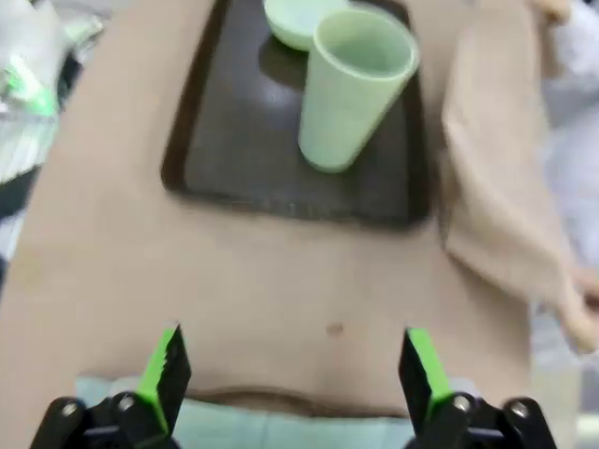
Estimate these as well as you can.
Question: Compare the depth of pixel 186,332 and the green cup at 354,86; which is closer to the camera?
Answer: The green cup at 354,86.

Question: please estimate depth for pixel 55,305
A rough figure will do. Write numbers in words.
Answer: Thirty-four centimetres.

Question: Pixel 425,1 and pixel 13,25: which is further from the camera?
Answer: Pixel 425,1.

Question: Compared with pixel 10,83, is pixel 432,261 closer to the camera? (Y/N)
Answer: Y.

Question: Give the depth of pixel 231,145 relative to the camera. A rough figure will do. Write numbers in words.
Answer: Forty-two centimetres.

